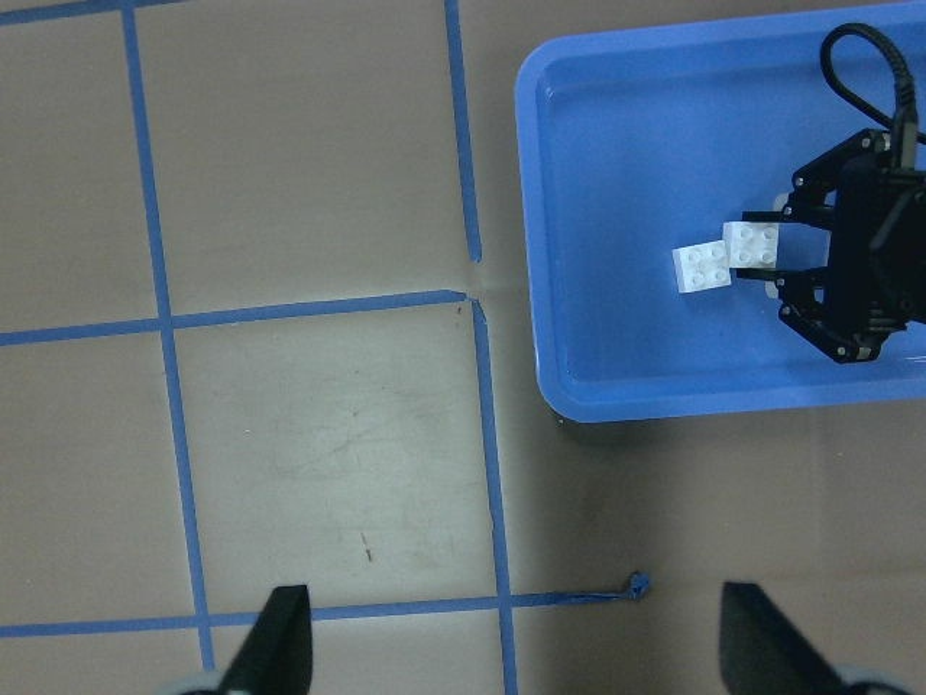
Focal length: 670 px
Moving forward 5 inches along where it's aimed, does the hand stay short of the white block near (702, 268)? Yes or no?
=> Yes
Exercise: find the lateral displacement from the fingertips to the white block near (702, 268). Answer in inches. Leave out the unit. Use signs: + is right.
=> 5.9
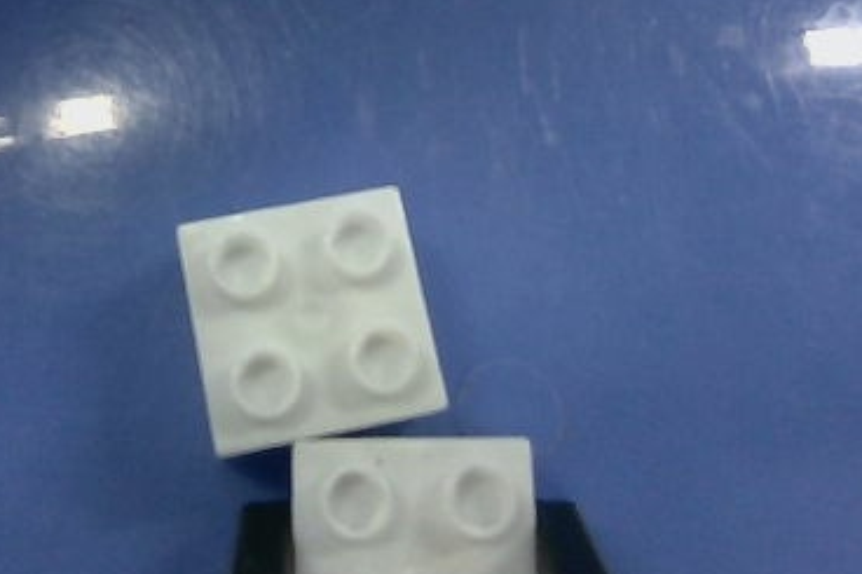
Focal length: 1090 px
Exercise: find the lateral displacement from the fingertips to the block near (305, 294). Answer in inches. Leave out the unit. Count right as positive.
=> -0.6
